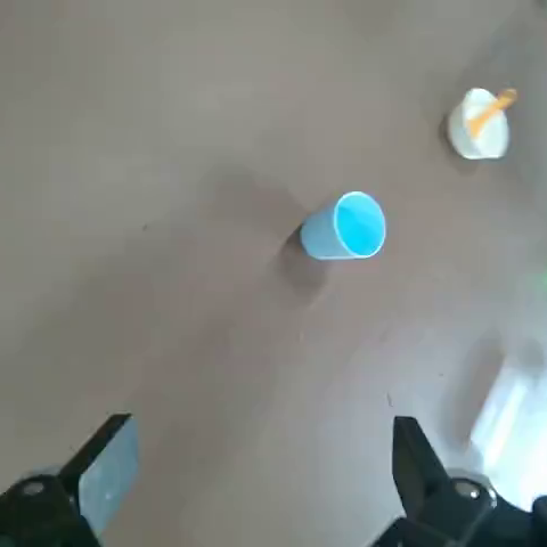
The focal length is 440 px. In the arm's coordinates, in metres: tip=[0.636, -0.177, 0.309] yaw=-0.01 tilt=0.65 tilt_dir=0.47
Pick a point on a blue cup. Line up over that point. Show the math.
Blue cup: at (362, 228)
Going straight down, the gripper lands at: (102, 376)
Gap right in the picture ≈ 0.277 m
Gap up in the picture ≈ 0.171 m
Picture right, in the arm's axes = (cos(yaw), sin(yaw)) = (cos(-0.01), sin(-0.01)) = (1.000, -0.010)
Picture up, in the arm's axes = (-sin(yaw), cos(yaw)) = (0.010, 1.000)
Move = gap right × picture right + gap up × picture up = 0.277 × (1.000, -0.010) + 0.171 × (0.010, 1.000) = (0.279, 0.168) m
New position = tip + move = (0.636, -0.177) + (0.279, 0.168) = (0.915, -0.009) m
Distance to move = √(0.279² + 0.168²) = 0.326 m
Lined up before the move (within 0.02 m)? 0.326 ≥ 0.02, so no
